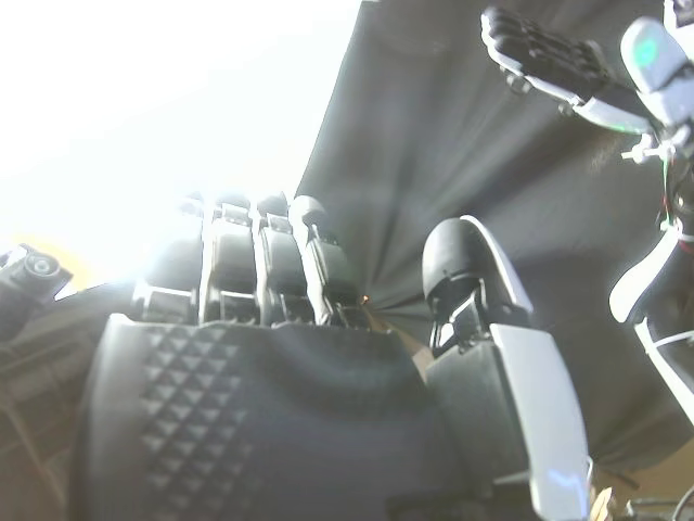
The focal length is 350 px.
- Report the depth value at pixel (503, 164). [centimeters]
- 66.3 cm
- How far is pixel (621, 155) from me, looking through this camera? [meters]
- 0.568 m
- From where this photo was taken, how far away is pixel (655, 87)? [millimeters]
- 254 mm
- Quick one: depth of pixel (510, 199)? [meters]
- 0.687 m
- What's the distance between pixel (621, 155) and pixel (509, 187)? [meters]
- 0.189 m
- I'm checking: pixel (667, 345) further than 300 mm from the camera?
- yes
